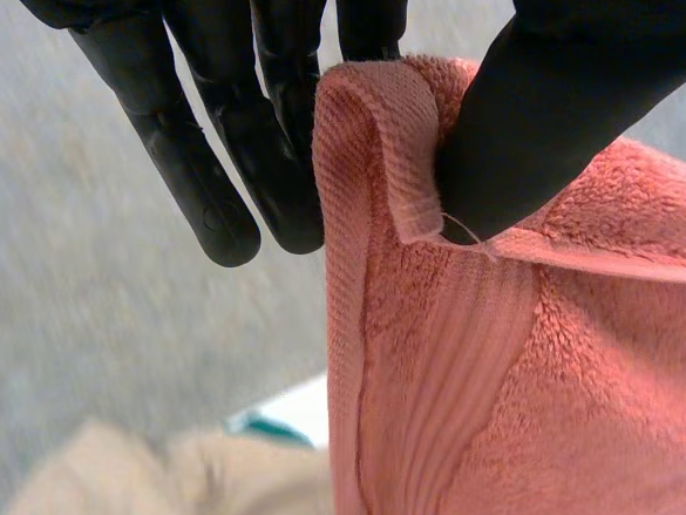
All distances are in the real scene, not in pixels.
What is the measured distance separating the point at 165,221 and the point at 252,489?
41.7cm

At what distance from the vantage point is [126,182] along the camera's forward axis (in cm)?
60.0

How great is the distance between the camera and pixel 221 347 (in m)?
0.66

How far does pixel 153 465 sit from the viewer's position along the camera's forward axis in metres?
0.29

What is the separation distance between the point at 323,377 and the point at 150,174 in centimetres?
37.7

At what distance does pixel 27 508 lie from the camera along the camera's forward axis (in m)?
0.29

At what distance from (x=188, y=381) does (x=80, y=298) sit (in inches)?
7.05

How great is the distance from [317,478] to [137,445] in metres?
0.12

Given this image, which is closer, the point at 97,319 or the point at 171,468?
the point at 171,468

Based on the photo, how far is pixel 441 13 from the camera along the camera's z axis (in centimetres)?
71.8

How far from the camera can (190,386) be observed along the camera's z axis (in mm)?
650

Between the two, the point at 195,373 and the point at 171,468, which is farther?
the point at 195,373

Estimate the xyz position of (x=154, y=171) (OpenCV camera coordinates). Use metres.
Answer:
(-0.248, -0.112, 0.609)

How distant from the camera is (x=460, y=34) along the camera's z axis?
2.398 ft

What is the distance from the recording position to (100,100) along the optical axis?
1.910ft

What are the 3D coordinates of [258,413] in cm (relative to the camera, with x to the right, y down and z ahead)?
(-12.0, 22.3, 65.9)

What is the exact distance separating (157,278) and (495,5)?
2.231 ft

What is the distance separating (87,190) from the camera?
1.926 feet

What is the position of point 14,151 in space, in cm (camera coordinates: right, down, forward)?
(-39.4, -12.7, 55.9)

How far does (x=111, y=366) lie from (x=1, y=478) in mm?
184

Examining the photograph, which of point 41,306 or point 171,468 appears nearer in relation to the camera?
point 171,468
